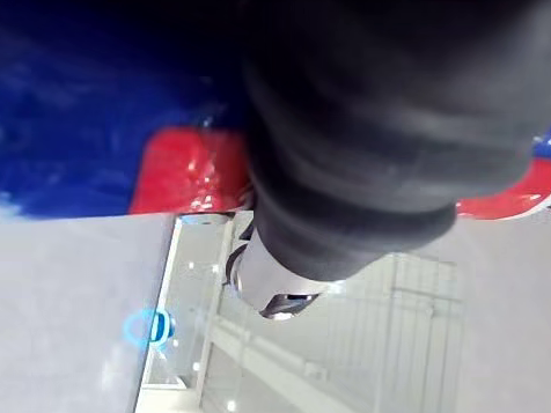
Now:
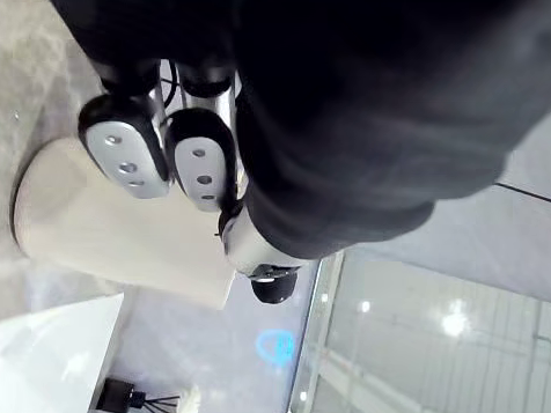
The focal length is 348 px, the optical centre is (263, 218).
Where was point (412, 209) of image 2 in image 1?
on the gripper
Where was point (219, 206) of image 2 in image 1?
moved
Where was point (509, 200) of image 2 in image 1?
hidden
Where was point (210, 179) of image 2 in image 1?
moved
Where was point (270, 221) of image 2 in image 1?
on the gripper
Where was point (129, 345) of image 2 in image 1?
out of view
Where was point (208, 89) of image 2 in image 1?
moved
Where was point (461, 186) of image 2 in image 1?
on the gripper
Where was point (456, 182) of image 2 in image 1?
on the gripper
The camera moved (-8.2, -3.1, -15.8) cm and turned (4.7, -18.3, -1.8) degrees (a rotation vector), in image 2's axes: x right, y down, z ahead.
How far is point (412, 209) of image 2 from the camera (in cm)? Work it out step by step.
Same point in image 1: it moves with the camera, so can't triangulate
Depth ~ 6.9 cm
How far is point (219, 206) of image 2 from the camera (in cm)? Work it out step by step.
Same point in image 1: it moved, so can't triangulate
Depth ~ 12.1 cm
